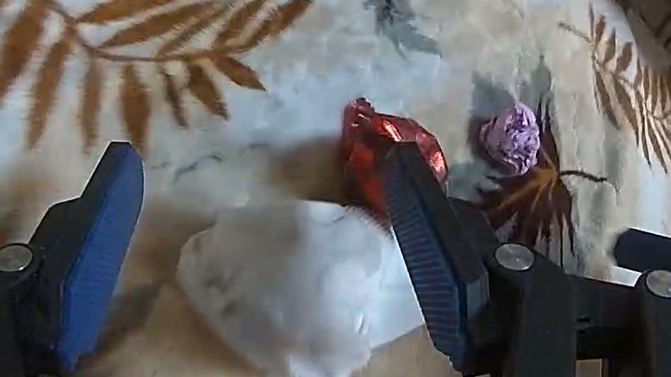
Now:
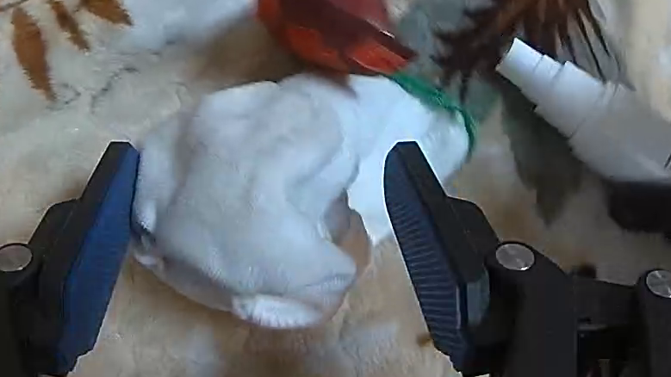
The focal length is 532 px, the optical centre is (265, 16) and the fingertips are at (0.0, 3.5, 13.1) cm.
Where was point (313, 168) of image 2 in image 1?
[360, 278]
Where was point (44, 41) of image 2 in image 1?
[148, 106]
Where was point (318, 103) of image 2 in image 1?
[370, 234]
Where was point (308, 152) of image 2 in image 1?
[359, 266]
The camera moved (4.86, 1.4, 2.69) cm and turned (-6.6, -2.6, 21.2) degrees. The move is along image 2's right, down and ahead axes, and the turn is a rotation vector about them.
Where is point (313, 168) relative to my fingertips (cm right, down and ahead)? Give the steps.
In image 1: (360, 278)
Lens distortion: too large to triangulate
Depth by eye ≈ 11.4 cm
Right of the camera ≈ 1.1 cm
Down from the camera ≈ 3.4 cm
Offset = (right, down, depth) - fingertips = (1.1, 3.4, 11.4) - (0.0, 3.5, 13.1) = (1.1, -0.1, -1.7) cm
Is that point where the fingertips would close? yes
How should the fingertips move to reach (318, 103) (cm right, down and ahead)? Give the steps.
In image 1: (370, 234)
Lens distortion: too large to triangulate
Depth by eye ≈ 12.7 cm
Right of the camera = (x - centre x) · depth / focal length = (318 - 265) · 12.7 / 532 = 1.3 cm
Down from the camera = (y - centre y) · depth / focal length = (103 - 16) · 12.7 / 532 = 2.1 cm
Offset = (right, down, depth) - fingertips = (1.3, 2.1, 12.7) - (0.0, 3.5, 13.1) = (1.3, -1.4, -0.4) cm
Is that point where the fingertips would close? maybe
